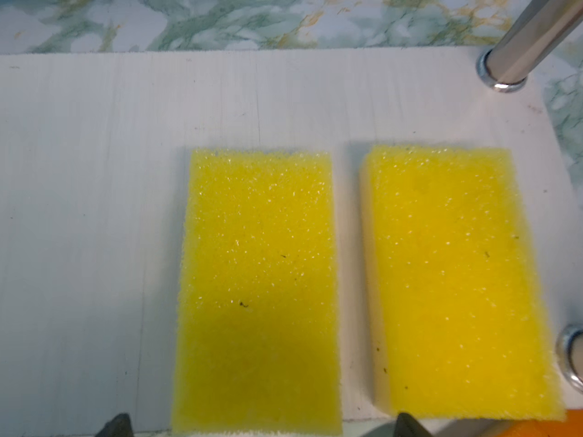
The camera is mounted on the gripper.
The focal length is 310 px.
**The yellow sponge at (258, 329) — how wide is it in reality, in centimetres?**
6.6 cm

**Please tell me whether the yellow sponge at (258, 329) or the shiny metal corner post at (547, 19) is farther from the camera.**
The shiny metal corner post

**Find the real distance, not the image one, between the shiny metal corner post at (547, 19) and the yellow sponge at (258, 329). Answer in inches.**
8.0 in

